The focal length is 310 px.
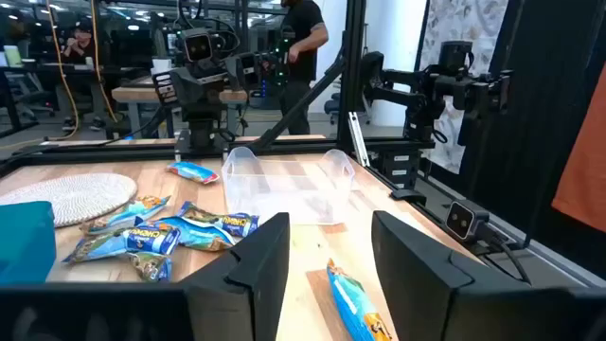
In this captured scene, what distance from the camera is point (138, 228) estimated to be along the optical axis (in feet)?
1.211

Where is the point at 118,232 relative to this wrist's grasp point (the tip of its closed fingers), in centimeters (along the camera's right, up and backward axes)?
(-23.1, -5.1, -25.2)

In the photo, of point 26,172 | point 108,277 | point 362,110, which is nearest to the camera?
point 108,277

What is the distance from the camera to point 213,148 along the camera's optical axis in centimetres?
73.1

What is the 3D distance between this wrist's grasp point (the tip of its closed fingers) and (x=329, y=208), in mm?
409

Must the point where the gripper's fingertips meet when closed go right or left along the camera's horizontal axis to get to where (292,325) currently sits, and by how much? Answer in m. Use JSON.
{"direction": "left", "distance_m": 0.023}

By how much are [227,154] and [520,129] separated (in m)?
2.088

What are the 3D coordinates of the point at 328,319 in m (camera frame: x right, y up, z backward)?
(0.022, -0.144, -0.301)

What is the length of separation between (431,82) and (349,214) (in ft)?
1.595

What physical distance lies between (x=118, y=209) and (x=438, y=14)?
2946 mm

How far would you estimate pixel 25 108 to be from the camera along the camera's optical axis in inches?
126.49

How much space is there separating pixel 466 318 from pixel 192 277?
5.3cm

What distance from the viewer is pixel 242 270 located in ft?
0.212

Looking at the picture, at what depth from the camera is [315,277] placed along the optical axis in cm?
36.0

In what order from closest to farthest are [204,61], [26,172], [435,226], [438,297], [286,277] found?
[438,297]
[286,277]
[435,226]
[204,61]
[26,172]

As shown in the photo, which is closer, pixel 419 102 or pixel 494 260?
pixel 494 260

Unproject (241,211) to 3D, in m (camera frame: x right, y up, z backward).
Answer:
(-0.102, -0.061, -0.496)

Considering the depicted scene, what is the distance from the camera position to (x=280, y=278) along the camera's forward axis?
0.285ft

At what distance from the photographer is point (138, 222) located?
0.393 m

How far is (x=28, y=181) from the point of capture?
0.563 metres

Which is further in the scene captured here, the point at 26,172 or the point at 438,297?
the point at 26,172

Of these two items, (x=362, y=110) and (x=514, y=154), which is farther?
(x=514, y=154)

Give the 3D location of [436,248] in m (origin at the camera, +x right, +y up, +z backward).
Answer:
(0.032, -0.019, -0.076)

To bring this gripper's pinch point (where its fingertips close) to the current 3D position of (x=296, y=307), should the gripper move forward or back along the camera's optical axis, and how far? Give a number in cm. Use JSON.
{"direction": "forward", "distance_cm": 20.5}

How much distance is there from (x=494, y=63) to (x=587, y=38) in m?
0.576

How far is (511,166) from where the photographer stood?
2.107 metres

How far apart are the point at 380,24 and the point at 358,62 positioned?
3.375 m
